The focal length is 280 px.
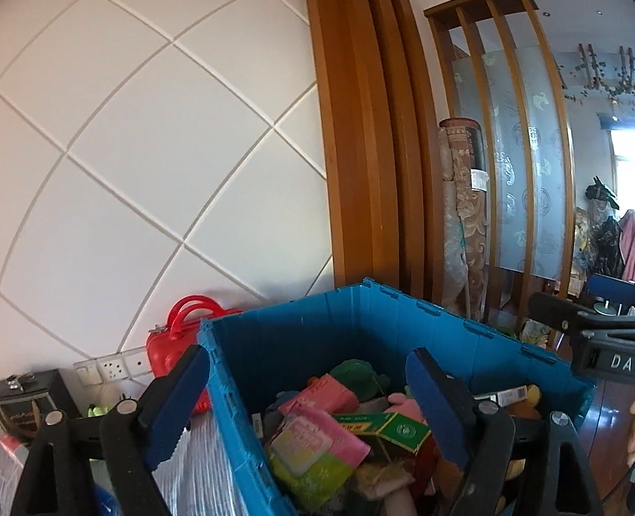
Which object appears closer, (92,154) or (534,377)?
(534,377)

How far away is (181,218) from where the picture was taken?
67.0cm

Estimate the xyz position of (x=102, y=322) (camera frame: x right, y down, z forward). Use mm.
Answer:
(-565, 164, 575)

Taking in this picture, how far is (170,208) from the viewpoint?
0.650 metres

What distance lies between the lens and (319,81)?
74.3 centimetres

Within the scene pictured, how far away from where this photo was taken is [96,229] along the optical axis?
545 mm

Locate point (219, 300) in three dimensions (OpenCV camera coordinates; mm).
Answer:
(-274, 119, 758)

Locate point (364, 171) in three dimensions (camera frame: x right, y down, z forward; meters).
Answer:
(0.144, -0.263, 0.831)

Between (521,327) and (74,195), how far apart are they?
187.6 cm

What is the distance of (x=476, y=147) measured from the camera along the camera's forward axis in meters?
1.068

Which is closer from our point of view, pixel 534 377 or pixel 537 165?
pixel 534 377

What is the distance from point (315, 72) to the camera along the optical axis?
747 mm

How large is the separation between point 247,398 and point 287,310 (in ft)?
0.736

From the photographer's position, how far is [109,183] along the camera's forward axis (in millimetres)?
549

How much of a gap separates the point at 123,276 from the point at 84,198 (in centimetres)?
23.0

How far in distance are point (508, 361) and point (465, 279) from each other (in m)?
0.833

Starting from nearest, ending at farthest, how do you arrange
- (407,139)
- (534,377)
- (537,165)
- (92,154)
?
(534,377)
(92,154)
(407,139)
(537,165)

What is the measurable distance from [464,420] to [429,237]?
1016 mm

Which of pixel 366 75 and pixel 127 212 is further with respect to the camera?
pixel 366 75

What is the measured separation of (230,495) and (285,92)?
1.044m

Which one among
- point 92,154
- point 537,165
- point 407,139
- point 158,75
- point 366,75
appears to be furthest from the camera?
point 537,165

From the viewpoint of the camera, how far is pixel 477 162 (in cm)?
107.9

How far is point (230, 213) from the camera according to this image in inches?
29.26
